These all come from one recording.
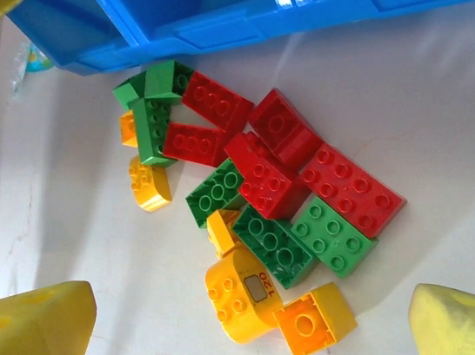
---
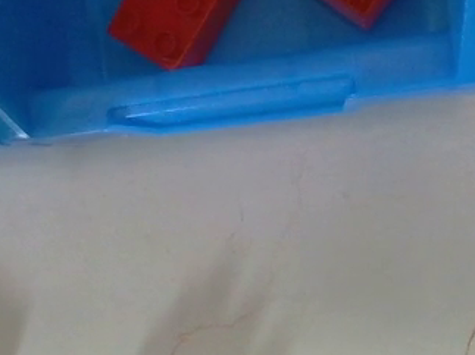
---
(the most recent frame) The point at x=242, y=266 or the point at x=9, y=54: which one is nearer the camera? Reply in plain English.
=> It looks like the point at x=9, y=54 is nearer.
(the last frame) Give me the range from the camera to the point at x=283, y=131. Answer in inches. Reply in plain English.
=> Somewhere near 8.7 in.
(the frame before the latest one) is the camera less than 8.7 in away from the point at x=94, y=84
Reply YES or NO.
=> NO
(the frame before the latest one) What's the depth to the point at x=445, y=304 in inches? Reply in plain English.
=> That's 3.0 in.
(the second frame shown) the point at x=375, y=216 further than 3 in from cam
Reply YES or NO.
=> YES
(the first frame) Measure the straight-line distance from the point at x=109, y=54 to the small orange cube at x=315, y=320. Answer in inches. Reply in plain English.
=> I get 12.0 in.
